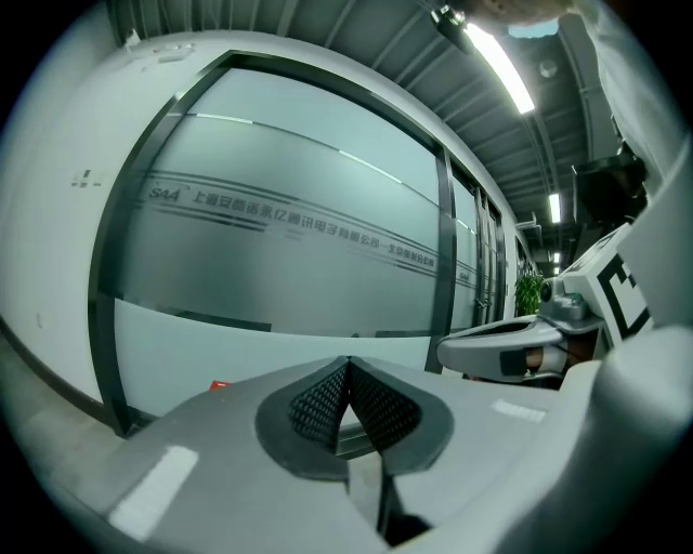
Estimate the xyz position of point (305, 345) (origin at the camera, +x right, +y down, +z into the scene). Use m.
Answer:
(-0.197, 0.341, 0.753)

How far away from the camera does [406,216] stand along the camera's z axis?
1.04 meters

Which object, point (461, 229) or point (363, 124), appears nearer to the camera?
point (363, 124)

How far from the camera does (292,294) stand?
0.73 m

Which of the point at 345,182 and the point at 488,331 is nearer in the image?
the point at 488,331

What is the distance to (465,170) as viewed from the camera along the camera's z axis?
4.784ft

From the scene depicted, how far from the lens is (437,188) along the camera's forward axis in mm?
1231

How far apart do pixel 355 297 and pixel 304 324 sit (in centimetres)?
29.8

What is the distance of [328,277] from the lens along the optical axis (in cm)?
80.6

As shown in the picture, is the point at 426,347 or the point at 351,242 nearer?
the point at 351,242

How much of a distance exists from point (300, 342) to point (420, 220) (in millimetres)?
1119

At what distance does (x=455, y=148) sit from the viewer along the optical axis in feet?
4.71

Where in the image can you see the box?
[218, 384]

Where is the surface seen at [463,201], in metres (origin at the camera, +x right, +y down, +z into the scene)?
(1.258, -0.799, 1.432)

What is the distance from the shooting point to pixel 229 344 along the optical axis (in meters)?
0.61

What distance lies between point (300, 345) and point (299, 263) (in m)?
0.40

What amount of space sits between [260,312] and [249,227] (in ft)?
1.25

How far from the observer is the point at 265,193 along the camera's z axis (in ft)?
2.22
